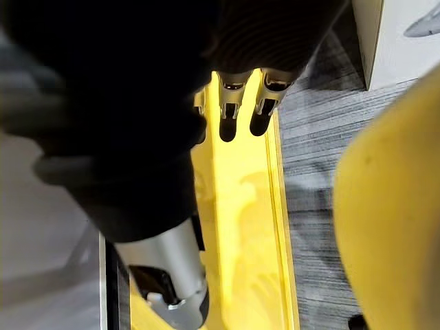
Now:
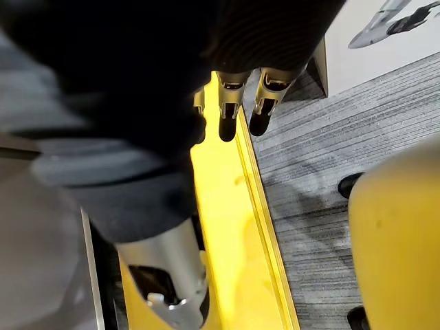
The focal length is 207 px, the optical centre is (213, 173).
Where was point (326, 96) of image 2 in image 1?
[366, 89]
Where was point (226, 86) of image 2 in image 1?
on the gripper
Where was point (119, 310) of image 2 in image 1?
[120, 275]
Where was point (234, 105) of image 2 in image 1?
on the gripper
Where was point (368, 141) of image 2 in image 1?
hidden
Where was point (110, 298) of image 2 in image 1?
[113, 262]
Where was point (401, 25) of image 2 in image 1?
out of view
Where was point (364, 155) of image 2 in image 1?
hidden
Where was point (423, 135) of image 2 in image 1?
out of view
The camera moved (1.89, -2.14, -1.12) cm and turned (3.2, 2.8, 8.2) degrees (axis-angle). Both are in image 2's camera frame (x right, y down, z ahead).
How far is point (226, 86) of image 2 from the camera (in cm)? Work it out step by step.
Same point in image 1: it moves with the camera, so can't triangulate
Depth ≈ 12.8 cm
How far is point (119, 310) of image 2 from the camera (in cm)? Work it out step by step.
Same point in image 1: (120, 275)
Lens distortion: small
Corrected for the turn = (120, 275) rotated by (-3.2, -2.8, -8.2) degrees = (122, 306)
Parallax in y = 306 - 310 = -4 px, too small to triangulate
Depth ≈ 84.6 cm
